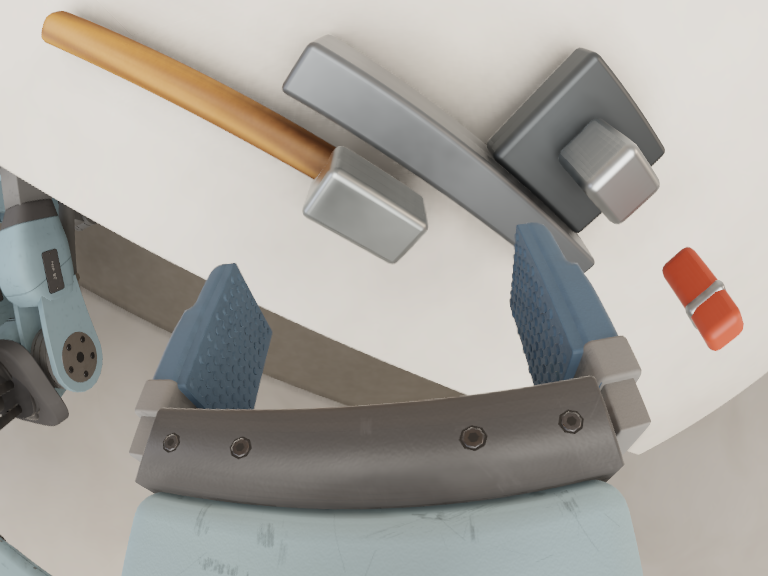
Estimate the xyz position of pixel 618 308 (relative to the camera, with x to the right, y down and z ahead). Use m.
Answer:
(0.243, 0.021, 0.334)

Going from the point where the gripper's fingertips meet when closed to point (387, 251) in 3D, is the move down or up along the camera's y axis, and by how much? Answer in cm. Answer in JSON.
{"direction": "up", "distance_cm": 1.9}

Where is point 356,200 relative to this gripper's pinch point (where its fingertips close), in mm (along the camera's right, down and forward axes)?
(-12, -44, 58)

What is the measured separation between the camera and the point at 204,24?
0.550ft

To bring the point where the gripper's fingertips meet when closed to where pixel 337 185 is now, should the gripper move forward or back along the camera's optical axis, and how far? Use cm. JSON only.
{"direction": "forward", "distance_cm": 5.2}

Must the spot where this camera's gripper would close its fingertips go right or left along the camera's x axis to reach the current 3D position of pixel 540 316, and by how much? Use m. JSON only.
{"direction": "right", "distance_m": 0.045}

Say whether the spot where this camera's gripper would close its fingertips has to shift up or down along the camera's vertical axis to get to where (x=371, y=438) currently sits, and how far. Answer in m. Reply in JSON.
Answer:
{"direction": "down", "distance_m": 0.028}

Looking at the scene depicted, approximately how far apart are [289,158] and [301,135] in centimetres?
1.5

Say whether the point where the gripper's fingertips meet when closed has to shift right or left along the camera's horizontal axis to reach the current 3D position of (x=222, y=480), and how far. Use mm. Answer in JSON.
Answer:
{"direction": "left", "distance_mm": 28}

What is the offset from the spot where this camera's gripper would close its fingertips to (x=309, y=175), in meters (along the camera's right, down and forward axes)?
(-0.042, -0.065, 0.079)

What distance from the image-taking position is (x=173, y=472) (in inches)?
2.38

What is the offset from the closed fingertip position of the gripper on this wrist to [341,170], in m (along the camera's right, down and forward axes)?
(-0.020, -0.058, 0.050)

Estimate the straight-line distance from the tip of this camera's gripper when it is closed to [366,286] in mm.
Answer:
183

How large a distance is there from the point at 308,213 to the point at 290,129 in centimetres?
5.1

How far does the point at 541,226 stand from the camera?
10.9 cm

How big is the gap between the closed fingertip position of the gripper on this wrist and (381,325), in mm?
219

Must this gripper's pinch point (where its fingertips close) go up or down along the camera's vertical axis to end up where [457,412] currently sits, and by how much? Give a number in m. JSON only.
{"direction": "down", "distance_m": 0.023}

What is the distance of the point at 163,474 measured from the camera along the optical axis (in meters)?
0.060

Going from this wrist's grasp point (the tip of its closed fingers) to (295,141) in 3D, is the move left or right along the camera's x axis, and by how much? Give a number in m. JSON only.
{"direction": "left", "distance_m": 0.048}

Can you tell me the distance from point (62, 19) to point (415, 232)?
26.4cm
